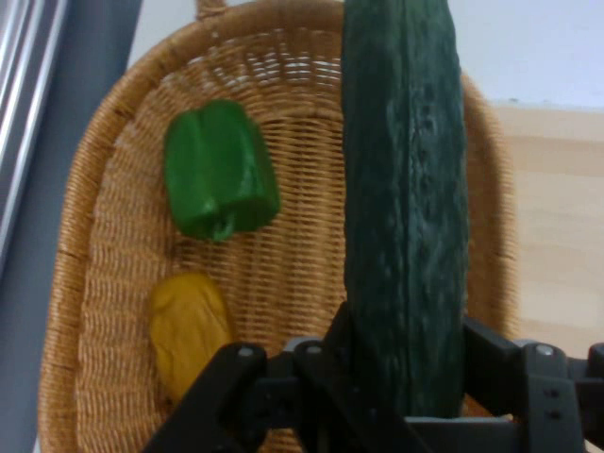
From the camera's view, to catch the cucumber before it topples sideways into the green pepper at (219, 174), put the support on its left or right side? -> left
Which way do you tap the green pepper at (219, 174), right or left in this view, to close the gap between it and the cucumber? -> right
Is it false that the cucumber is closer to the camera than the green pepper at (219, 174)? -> no
